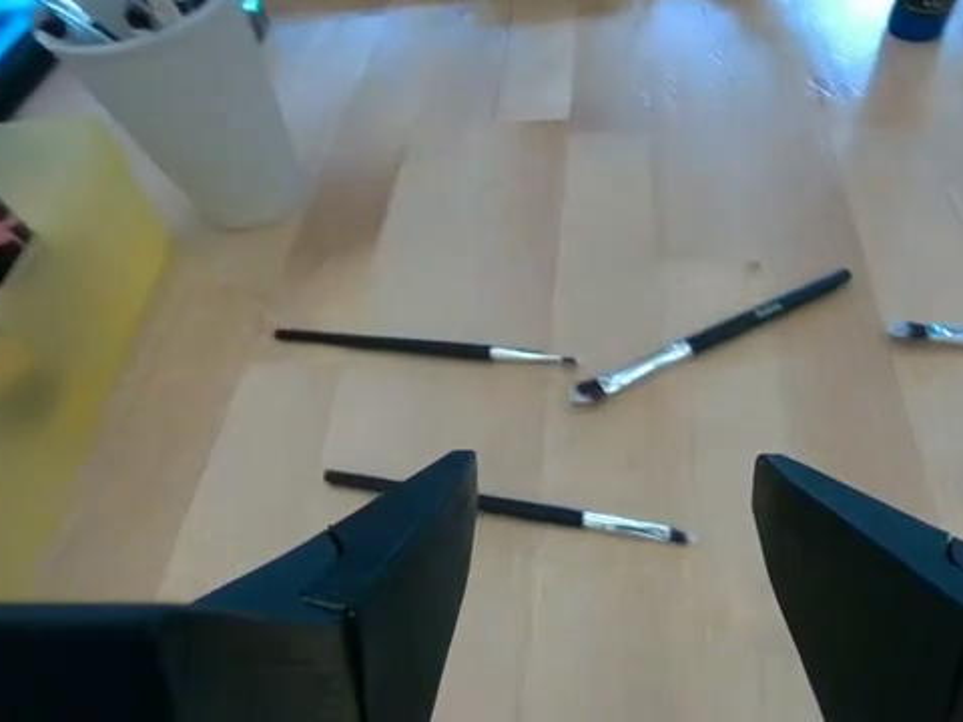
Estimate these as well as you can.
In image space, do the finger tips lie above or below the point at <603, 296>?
The finger tips appear below the point at <603, 296> in the photo.
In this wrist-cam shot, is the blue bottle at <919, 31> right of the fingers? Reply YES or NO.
YES.
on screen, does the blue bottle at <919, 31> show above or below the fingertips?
The blue bottle at <919, 31> appears above the fingertips in the picture.
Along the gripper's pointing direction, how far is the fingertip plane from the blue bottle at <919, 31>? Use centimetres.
It's 33.1 centimetres.
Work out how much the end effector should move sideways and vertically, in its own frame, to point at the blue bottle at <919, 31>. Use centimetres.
It's 20.6 centimetres to the right and 11.3 centimetres up in the gripper's frame.
